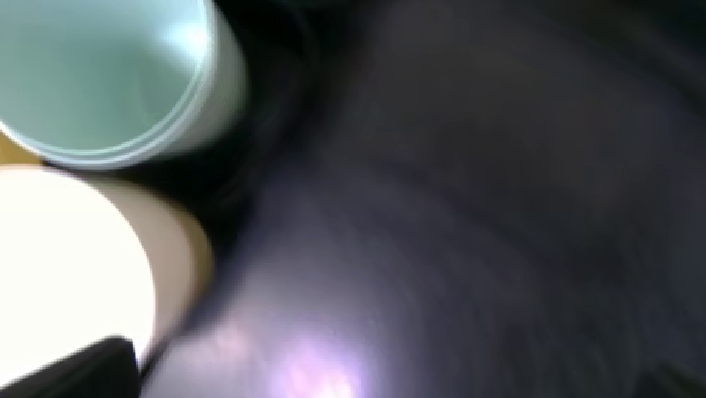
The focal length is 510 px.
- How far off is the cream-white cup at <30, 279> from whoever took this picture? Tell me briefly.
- Somewhere near 15.2 cm.
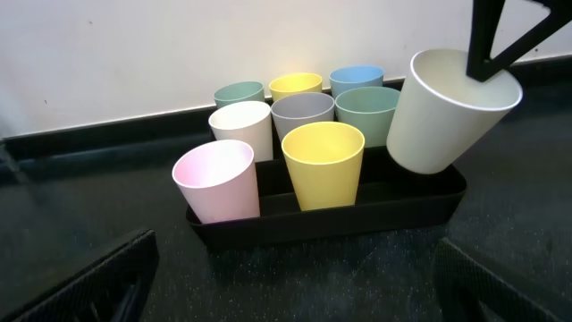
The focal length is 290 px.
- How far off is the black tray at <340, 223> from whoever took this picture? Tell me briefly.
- Somewhere near 28.5 cm.
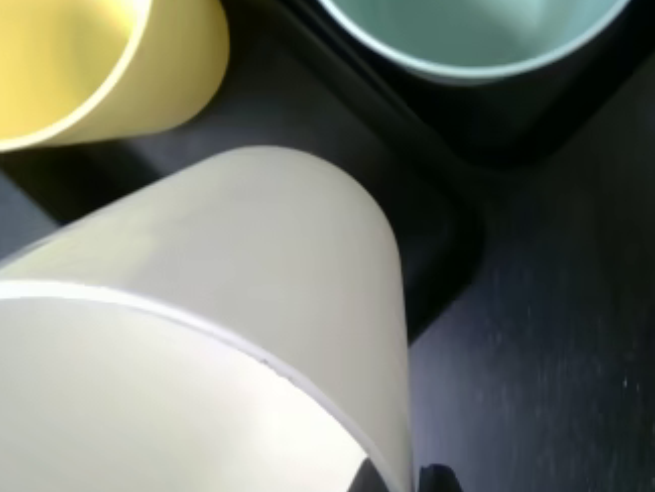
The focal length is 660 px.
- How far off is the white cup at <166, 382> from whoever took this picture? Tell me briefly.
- Somewhere near 15.3 cm.
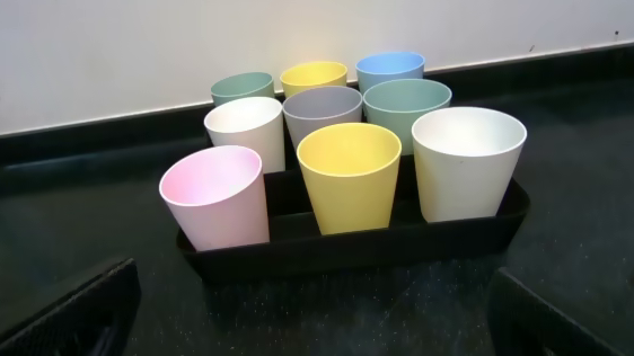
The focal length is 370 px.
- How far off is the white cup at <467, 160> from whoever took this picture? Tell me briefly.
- Somewhere near 27.0 cm.
